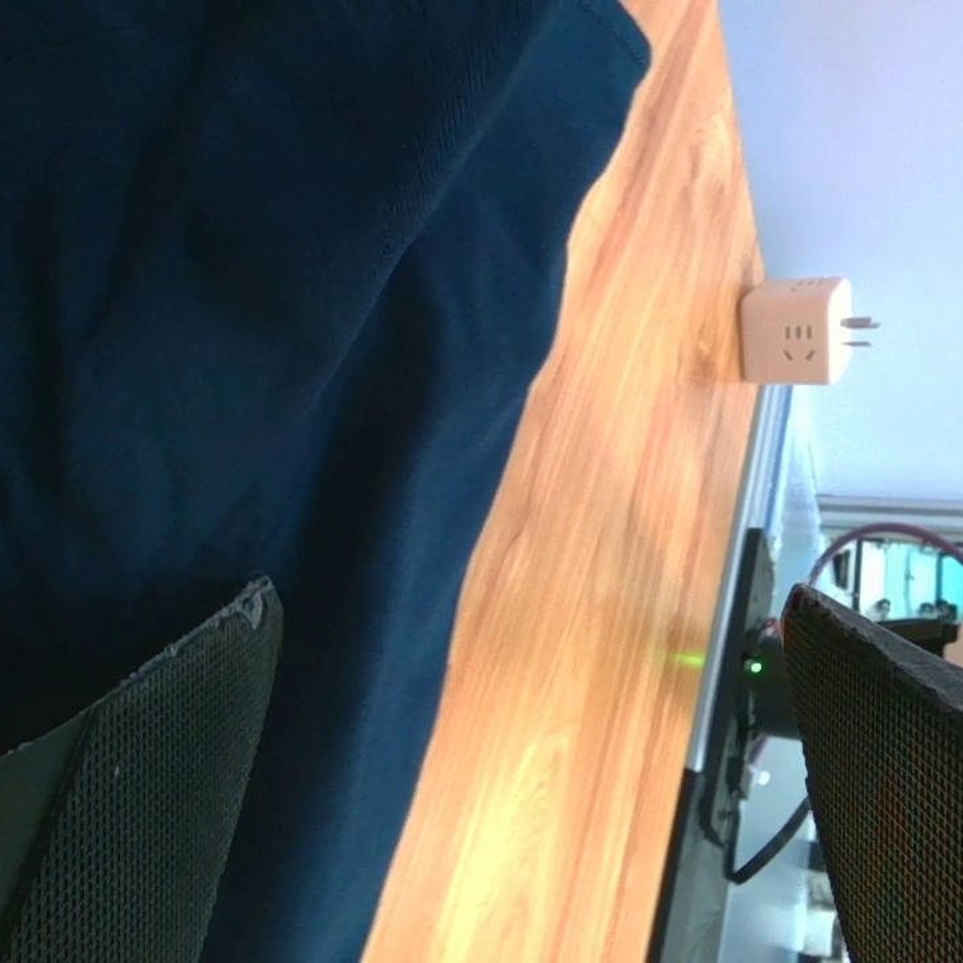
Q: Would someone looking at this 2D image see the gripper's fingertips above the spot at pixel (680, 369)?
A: No.
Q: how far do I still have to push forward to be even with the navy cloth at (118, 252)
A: 2.4 cm.
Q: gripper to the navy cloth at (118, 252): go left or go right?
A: Left.
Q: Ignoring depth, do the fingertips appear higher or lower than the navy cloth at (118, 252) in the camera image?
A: Lower.
